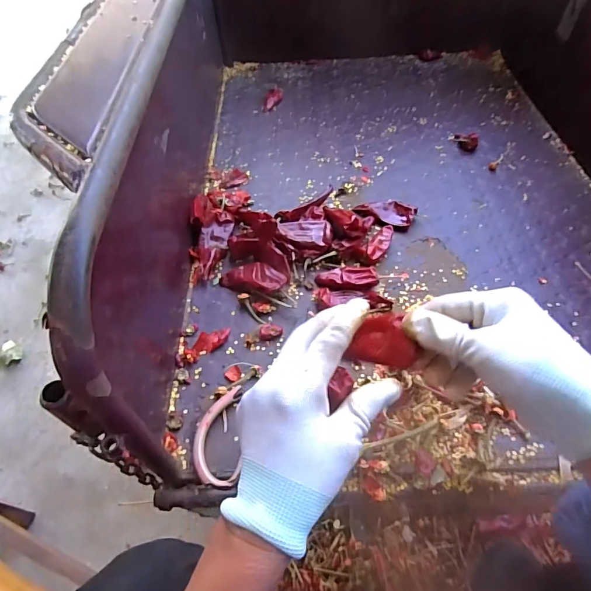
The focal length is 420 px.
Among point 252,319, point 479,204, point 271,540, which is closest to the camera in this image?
point 271,540

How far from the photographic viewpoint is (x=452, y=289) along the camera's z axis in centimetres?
46.6

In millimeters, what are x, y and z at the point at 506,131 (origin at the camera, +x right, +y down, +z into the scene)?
(329, -256, 648)

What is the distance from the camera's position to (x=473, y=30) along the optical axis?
77.9 cm

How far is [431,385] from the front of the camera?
0.299 meters

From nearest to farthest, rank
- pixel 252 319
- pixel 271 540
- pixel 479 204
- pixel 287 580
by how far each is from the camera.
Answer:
pixel 271 540
pixel 252 319
pixel 479 204
pixel 287 580

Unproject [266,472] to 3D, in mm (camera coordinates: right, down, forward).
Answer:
(-17, 105, 247)

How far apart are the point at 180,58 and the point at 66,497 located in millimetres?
746

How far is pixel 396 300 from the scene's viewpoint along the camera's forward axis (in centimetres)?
46.2

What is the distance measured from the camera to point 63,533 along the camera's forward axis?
2.344 ft

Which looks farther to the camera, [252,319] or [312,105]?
[312,105]

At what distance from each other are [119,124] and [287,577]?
24.93 inches

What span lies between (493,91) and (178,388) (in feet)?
2.323

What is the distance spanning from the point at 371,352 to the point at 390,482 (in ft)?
0.415

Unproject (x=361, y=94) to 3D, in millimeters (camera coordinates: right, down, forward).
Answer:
(117, -357, 739)

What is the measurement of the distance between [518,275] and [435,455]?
241 millimetres

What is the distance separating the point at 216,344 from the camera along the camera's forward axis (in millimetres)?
433

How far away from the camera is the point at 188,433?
0.383 m

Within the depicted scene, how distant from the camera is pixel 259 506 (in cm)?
24.2

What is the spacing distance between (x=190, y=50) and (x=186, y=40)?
0.079 ft

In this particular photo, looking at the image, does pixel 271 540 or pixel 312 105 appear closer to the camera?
pixel 271 540

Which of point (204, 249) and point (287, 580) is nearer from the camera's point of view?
point (204, 249)

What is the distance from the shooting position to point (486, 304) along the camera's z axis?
0.279m
